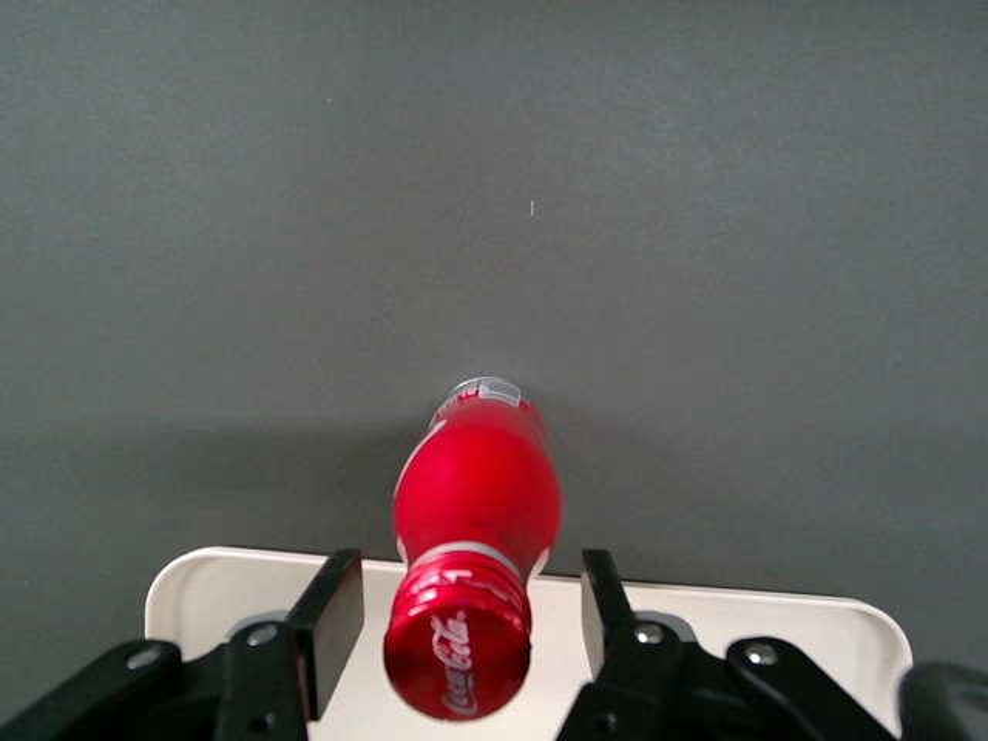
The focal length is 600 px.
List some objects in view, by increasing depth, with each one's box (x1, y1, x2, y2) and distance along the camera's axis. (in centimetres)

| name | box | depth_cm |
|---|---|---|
| red coca-cola bottle | [384, 377, 562, 721] | 14.7 |
| white plastic tray | [145, 546, 911, 741] | 28.8 |

